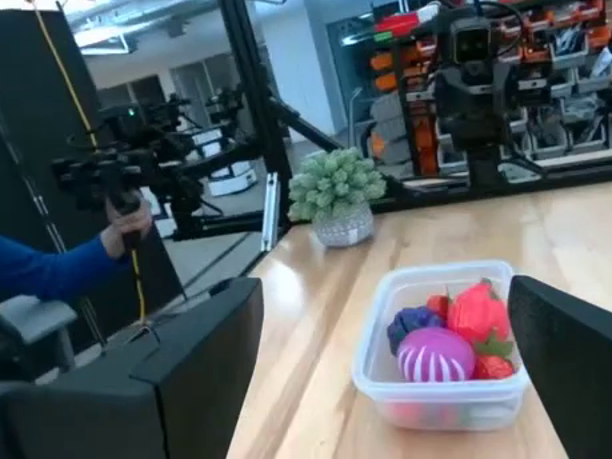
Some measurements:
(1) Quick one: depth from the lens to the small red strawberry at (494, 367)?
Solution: 31.1 cm
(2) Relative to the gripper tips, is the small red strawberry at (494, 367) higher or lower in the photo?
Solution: lower
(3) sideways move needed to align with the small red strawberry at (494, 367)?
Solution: 9.8 cm to the right
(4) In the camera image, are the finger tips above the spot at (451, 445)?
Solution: yes
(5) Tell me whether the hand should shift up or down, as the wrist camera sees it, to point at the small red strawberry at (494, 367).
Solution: down
